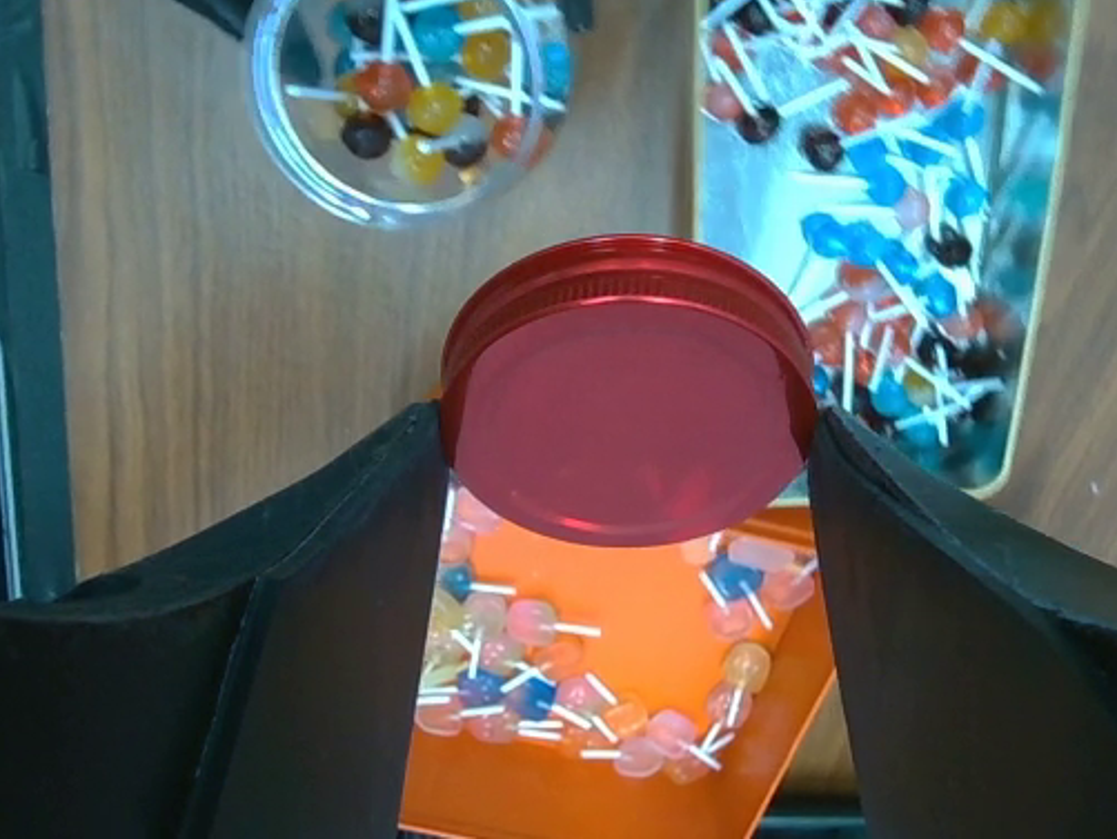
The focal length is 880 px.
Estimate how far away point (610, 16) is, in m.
0.301
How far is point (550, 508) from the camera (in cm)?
15.5
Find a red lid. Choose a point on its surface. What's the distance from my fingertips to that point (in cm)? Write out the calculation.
Where the fingertips would meet: at (628, 424), depth ≈ 14.9 cm
Red lid: at (630, 406), depth ≈ 14.3 cm
Forward = object depth - fingertip depth = 14.3 - 14.9 = -0.6 cm
Right of the fingertips ≈ 0.0 cm
Down from the fingertips ≈ -0.4 cm
Straight-line distance = √(forward² + right² + down²) = √((-0.6)² + 0.0² + (-0.4)²) = 0.7 cm
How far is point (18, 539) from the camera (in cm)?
37.8
